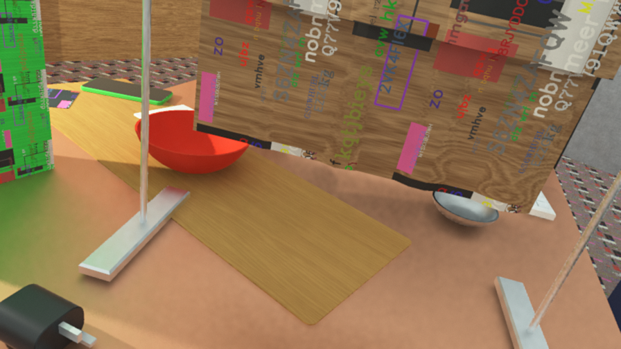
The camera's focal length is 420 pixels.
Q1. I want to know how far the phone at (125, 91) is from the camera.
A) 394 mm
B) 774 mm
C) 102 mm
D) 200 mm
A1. B

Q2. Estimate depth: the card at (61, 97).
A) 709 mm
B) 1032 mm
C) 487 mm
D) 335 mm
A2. A

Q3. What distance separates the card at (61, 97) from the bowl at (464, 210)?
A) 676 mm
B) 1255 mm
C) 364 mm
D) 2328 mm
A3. A

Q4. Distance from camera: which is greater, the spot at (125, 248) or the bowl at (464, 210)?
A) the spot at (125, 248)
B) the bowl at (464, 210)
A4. B

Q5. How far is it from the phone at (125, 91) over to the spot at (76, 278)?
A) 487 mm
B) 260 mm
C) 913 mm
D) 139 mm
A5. A

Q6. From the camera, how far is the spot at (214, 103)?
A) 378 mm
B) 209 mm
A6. A

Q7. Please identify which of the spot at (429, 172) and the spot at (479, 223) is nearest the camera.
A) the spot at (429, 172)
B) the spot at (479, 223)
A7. A

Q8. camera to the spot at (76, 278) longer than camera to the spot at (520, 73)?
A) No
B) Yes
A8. B

